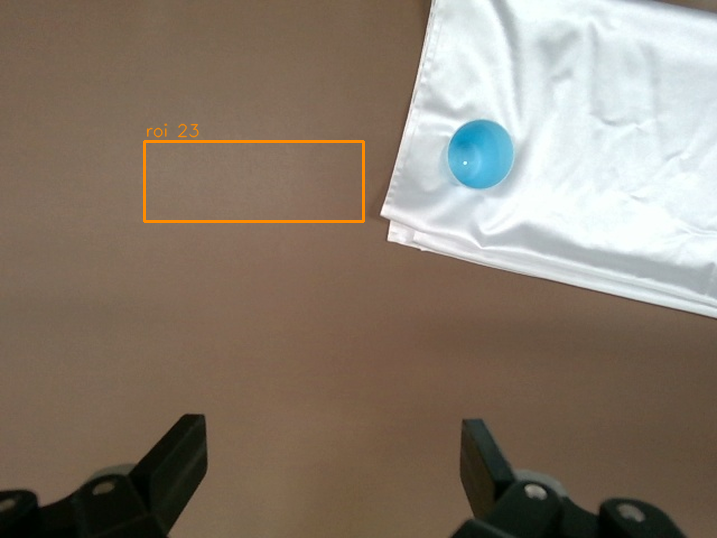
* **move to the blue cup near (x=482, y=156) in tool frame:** 14.7 centimetres right; 16.6 centimetres up; 34.5 centimetres forward
